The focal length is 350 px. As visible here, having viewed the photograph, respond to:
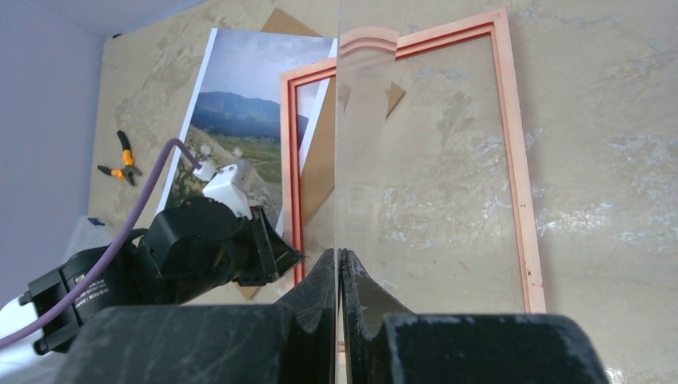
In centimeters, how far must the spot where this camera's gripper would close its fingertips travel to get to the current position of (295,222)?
39.5

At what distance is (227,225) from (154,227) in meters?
0.063

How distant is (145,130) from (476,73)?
656 millimetres

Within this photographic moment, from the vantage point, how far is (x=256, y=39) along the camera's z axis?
2.024 feet

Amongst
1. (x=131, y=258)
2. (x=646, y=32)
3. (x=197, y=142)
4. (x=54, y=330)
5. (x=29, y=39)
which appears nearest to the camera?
(x=54, y=330)

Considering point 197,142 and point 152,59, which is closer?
point 197,142

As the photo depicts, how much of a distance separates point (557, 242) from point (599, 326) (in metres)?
0.095

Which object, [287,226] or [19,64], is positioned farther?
[19,64]

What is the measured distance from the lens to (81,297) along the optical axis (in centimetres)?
28.9

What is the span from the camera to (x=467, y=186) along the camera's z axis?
44.1cm

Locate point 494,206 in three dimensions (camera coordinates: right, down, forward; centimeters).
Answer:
(18.3, 1.2, 42.5)

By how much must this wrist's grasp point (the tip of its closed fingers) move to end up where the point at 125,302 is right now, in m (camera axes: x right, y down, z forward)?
(-0.192, 0.067, 0.156)

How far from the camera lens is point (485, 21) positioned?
1.466 feet

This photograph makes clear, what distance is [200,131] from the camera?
2.138 feet

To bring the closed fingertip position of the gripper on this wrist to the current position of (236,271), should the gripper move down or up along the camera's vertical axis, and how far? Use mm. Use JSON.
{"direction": "down", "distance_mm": 59}

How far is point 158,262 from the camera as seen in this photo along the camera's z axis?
312 millimetres

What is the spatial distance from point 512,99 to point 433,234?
19.4 centimetres

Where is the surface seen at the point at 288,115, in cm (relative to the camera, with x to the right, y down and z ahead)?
(-9.2, -13.1, 56.0)

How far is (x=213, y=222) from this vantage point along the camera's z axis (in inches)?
12.83

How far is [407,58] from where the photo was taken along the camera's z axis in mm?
491

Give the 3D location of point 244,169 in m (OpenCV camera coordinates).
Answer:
(-0.125, -0.034, 0.429)

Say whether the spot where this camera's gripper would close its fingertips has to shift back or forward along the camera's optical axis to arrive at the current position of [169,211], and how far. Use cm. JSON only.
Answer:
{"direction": "forward", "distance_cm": 16.3}

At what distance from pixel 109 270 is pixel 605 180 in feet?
1.674

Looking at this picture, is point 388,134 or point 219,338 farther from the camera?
point 388,134

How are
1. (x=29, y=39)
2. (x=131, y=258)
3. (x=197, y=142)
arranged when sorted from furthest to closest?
(x=29, y=39)
(x=197, y=142)
(x=131, y=258)

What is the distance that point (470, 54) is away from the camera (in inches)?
17.86

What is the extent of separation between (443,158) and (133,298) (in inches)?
14.98
